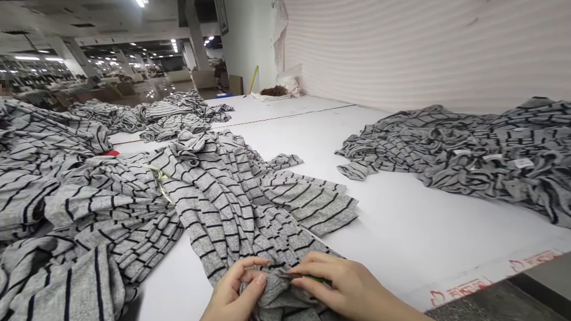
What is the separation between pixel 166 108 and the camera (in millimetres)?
1167

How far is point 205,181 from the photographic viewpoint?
1.321 ft

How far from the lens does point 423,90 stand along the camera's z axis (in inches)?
45.75

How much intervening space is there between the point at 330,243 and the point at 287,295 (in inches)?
7.33

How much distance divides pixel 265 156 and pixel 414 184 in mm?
508

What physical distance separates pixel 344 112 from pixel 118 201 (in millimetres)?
1462

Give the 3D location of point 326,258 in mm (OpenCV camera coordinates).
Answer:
(56, 184, 274)

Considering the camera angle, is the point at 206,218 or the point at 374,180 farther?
the point at 374,180

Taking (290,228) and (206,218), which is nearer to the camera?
(206,218)

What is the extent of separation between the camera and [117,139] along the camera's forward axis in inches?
39.67

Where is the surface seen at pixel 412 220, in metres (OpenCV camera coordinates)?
(0.301, 0.194, 0.521)

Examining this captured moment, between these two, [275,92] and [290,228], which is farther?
[275,92]

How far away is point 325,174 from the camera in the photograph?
68.6 centimetres

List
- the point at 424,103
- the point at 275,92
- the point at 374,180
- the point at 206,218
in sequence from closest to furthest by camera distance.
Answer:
the point at 206,218 < the point at 374,180 < the point at 424,103 < the point at 275,92

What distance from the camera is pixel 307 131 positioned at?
1.09 meters

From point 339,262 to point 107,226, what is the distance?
1.452 ft

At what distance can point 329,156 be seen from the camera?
82.7 cm

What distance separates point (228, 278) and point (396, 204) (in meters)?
0.50

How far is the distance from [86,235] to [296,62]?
2351mm

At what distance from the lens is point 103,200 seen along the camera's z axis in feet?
1.03

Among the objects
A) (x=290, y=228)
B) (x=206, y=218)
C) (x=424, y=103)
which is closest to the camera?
(x=206, y=218)

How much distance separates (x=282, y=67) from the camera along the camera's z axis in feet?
7.21

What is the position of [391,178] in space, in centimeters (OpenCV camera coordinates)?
(33.8, 8.1, 69.3)
